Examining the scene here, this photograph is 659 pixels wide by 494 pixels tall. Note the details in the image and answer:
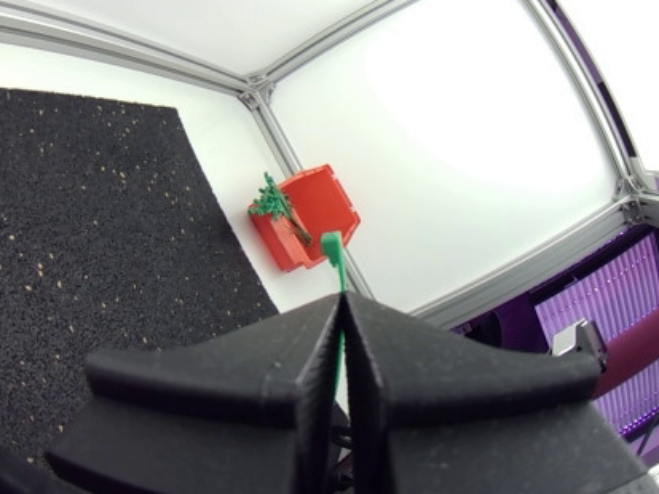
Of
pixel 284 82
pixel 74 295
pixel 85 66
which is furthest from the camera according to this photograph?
pixel 284 82

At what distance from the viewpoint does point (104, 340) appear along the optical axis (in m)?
0.263

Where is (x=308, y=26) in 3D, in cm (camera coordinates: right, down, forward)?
(-5.1, -50.0, 71.3)

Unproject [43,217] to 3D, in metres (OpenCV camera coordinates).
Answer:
(-0.253, -0.017, 0.246)

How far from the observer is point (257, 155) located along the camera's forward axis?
2.513 ft

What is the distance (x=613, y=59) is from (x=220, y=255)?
84.1cm

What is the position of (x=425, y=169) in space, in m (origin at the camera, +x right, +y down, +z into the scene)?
(0.226, -0.180, 0.817)

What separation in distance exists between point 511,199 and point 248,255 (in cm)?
61.7

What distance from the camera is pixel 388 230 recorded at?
0.875m

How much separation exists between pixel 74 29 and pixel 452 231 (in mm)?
848

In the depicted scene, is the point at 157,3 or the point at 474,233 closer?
the point at 157,3

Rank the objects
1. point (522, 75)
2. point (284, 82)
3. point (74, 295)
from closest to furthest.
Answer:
point (74, 295), point (522, 75), point (284, 82)

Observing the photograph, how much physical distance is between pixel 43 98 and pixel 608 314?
131.82 inches

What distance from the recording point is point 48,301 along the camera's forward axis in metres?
0.225

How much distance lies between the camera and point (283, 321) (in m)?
0.077

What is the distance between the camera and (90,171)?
12.42 inches

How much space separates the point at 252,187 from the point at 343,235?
0.197m

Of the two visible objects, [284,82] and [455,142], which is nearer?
[455,142]

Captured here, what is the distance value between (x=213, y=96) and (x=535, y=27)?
78.2 centimetres

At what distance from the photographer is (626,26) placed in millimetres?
407

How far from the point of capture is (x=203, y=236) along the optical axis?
46.0 cm

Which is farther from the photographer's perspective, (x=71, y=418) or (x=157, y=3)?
(x=157, y=3)

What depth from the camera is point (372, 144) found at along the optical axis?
83.2cm
